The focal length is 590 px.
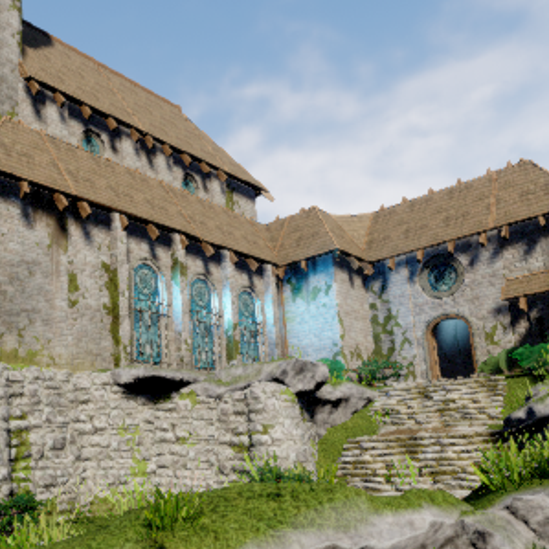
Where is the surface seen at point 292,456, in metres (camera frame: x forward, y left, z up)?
(16.18, -0.46, -5.13)

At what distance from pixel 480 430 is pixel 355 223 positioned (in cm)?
1453

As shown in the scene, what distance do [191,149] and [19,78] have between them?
963cm

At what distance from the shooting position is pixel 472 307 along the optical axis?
26.0 m

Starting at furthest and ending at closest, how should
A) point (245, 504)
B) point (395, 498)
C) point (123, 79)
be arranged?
point (123, 79)
point (395, 498)
point (245, 504)

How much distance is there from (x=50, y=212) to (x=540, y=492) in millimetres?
15796

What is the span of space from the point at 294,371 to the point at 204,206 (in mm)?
11549

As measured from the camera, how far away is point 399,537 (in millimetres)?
7111

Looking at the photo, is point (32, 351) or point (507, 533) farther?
point (32, 351)

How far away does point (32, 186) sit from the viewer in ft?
58.6

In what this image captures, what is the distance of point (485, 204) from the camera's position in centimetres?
2722

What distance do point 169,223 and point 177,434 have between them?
867 cm

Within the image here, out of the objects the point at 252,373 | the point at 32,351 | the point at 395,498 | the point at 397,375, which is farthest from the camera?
the point at 397,375

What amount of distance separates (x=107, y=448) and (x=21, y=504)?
4667 millimetres

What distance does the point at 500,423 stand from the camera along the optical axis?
62.6 ft

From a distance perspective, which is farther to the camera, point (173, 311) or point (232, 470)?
point (173, 311)

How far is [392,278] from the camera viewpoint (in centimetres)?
2832

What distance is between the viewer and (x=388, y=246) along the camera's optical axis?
28808 mm

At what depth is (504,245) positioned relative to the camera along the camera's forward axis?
26027 millimetres

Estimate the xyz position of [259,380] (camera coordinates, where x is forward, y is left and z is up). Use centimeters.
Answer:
(1765, 51, -328)

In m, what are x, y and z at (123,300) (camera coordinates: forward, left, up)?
(19.53, 5.19, -0.91)

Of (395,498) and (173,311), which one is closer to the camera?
(395,498)

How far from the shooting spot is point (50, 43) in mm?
27639
